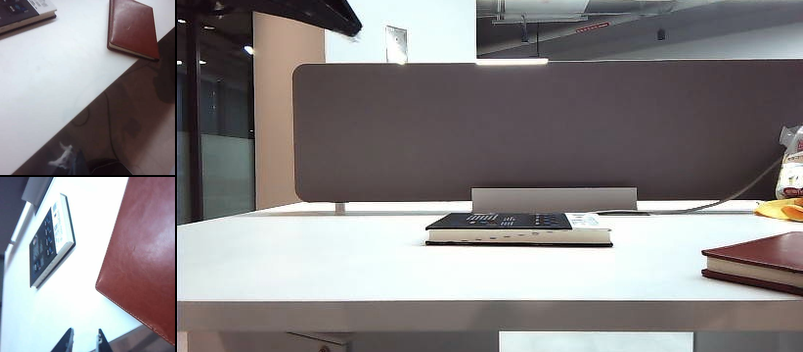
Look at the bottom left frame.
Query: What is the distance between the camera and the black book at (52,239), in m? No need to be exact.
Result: That's 0.45 m.
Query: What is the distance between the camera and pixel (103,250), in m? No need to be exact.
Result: That's 0.30 m.
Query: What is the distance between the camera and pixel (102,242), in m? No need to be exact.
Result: That's 0.31 m.
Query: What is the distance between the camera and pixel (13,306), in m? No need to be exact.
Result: That's 0.75 m.
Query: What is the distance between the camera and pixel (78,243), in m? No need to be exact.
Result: That's 0.38 m.
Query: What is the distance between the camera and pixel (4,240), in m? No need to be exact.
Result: That's 0.93 m.
